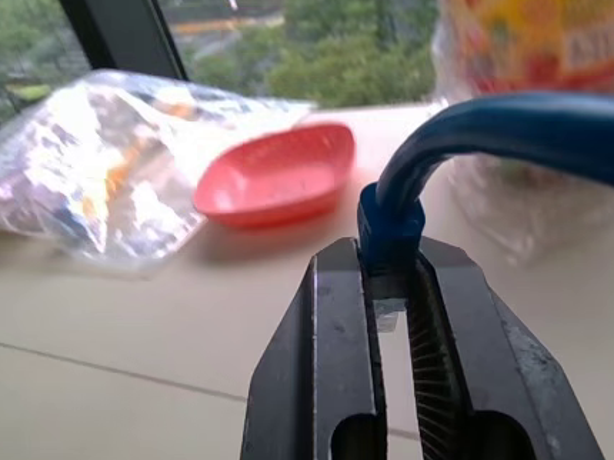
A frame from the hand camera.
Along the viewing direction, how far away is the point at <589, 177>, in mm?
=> 47
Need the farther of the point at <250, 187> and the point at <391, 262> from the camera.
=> point at <250, 187>
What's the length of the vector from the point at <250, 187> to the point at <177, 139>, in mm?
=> 129
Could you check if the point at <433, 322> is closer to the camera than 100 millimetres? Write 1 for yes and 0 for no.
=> 1
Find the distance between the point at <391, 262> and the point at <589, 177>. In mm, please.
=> 41
